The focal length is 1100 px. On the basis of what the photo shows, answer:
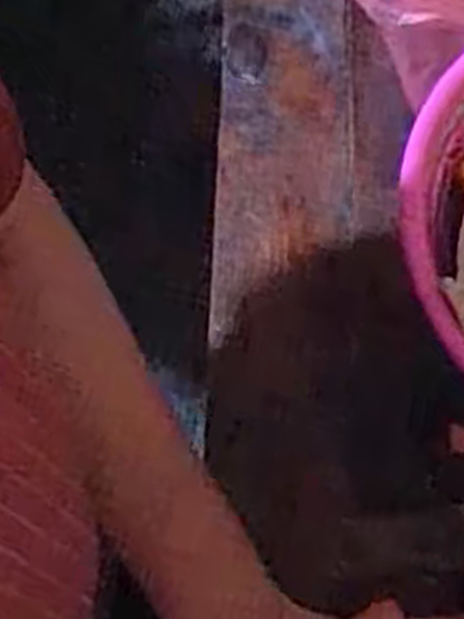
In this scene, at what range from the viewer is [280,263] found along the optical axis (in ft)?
2.23

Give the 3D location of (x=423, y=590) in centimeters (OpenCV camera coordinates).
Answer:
(10.0, 14.4, 58.5)

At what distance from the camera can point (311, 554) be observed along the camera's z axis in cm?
59.6

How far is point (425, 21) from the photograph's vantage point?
0.62m

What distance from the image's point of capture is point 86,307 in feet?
1.61

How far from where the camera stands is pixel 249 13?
0.74 m

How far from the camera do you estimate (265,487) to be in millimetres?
610

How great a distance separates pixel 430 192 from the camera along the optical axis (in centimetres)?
60.0

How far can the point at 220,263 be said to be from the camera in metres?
0.67

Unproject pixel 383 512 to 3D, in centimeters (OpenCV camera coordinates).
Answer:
(8.2, 10.9, 60.7)

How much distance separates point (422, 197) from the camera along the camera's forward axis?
583 millimetres

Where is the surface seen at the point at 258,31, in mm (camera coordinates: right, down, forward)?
(18, -191, 741)

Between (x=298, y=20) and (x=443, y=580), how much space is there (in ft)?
1.23
